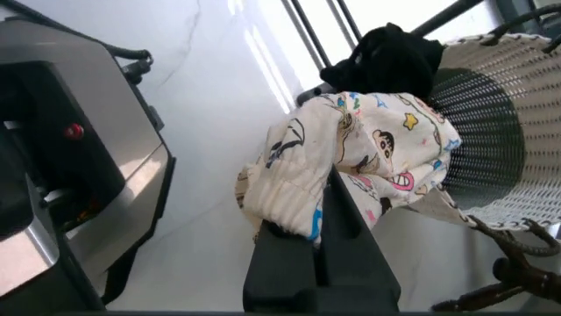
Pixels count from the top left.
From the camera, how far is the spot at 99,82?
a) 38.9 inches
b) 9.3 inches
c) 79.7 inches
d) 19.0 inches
d) 19.0 inches

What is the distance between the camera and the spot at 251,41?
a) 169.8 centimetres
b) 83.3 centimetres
b) 83.3 centimetres

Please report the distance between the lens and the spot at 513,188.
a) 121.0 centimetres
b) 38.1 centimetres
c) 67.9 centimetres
c) 67.9 centimetres

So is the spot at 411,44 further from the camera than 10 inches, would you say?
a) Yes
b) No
a) Yes

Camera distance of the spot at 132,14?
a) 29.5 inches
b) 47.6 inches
a) 29.5 inches

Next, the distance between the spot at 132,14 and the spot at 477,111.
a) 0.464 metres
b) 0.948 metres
b) 0.948 metres

